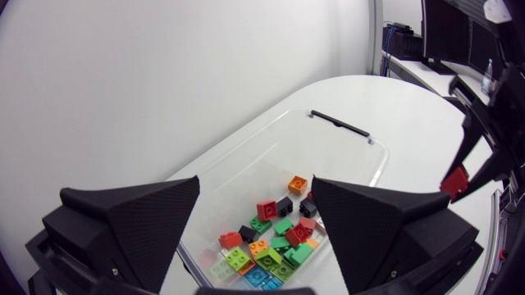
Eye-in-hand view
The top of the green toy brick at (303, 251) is 2.7 inches above the work surface.
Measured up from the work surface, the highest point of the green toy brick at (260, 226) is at 1.1 inches.
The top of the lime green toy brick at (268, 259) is 2.2 inches above the work surface.
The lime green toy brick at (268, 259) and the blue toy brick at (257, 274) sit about 1.5 inches from each other.
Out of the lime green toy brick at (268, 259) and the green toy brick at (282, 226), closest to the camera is the lime green toy brick.
